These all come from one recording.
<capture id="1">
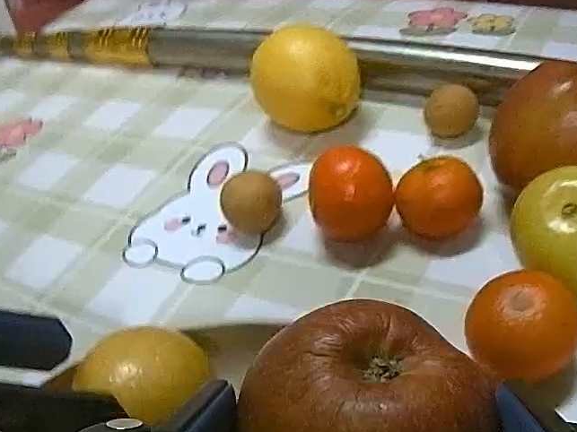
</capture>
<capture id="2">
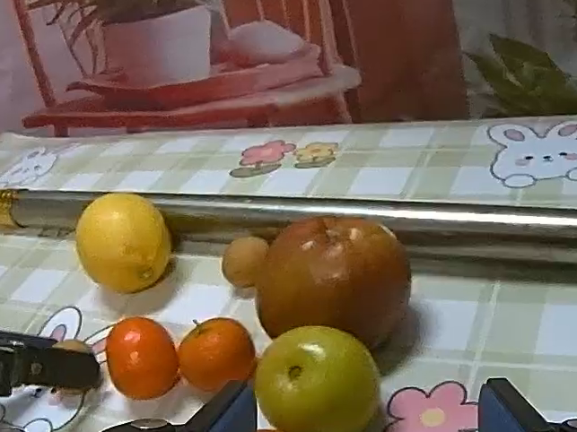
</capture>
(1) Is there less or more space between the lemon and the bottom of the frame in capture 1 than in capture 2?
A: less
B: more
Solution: B
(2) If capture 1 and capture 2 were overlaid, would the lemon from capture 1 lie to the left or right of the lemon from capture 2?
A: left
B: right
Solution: B
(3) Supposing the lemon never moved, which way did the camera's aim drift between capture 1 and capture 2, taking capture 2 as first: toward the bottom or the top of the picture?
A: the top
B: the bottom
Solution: B
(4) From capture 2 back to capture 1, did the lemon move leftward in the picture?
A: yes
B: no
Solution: B
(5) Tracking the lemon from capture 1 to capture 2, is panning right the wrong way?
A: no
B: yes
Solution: B
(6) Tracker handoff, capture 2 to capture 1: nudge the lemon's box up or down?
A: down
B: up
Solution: B
